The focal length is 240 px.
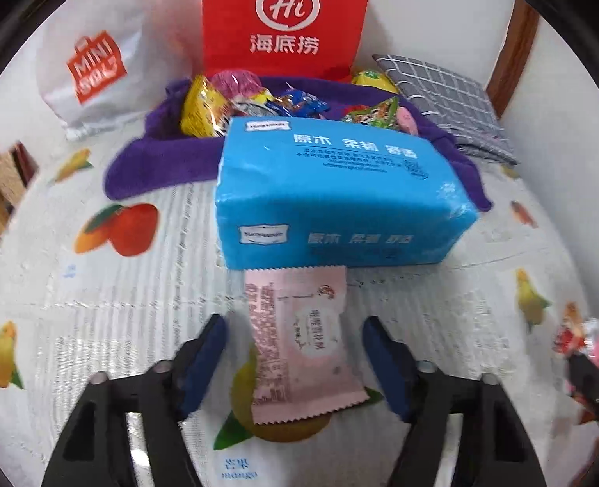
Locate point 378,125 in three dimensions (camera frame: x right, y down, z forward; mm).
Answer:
(75, -113, 201)

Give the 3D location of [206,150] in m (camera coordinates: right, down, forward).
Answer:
(-0.070, -0.071, 0.162)

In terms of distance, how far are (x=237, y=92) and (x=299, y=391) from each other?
10.64 inches

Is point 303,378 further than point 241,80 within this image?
No

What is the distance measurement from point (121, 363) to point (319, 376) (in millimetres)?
106

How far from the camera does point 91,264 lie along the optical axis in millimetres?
122

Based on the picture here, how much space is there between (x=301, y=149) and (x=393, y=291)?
0.100 m

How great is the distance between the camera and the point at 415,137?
156mm

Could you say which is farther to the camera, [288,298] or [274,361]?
[288,298]

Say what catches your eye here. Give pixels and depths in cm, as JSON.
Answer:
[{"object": "blue tissue pack", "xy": [338, 197], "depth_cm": 10.5}, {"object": "flat pale pink snack packet", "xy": [299, 345], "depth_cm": 9.9}]

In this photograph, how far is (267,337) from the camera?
0.103m

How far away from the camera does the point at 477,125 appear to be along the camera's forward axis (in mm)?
340

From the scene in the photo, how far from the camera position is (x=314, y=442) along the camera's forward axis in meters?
0.083

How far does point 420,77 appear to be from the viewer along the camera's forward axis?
334 millimetres

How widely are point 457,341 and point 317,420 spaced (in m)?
0.102

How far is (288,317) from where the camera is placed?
0.108 metres

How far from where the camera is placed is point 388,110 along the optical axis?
18.7 cm
